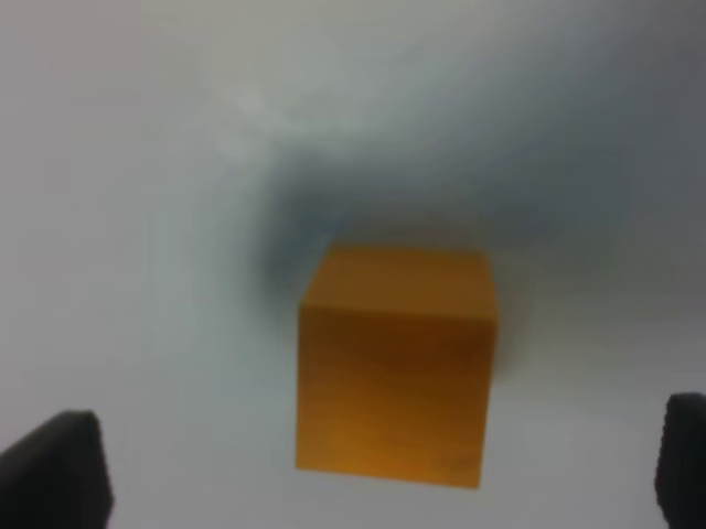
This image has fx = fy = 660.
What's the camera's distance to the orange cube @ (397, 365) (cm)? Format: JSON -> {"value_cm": 13.7}
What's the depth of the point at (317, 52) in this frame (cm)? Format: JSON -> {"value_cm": 15.3}
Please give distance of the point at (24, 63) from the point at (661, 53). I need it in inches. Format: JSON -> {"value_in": 5.8}
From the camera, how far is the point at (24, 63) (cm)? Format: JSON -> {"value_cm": 16.3}
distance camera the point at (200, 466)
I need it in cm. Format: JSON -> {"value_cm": 19.3}
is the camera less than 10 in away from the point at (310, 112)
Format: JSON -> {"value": true}
